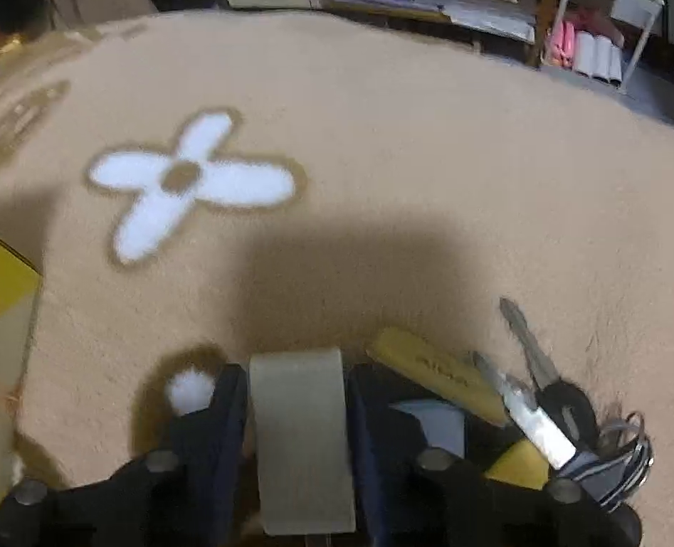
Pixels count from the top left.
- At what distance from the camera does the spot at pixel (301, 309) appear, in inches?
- About 6.2 in.
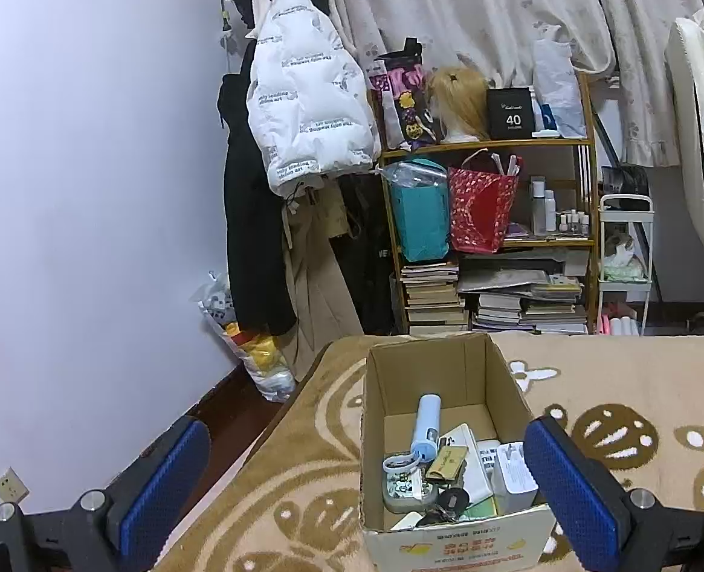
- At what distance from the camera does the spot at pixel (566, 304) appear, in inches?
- About 44.6 in.
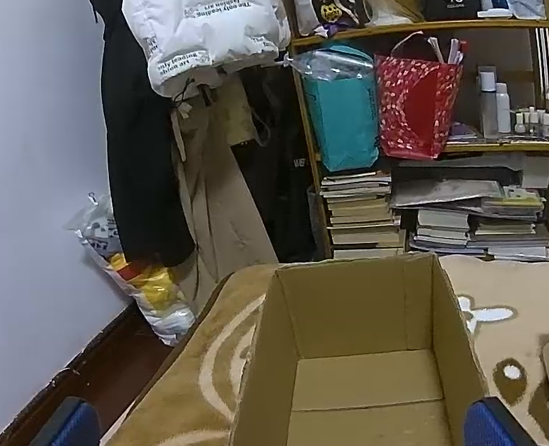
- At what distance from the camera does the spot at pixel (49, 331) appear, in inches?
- About 41.3 in.
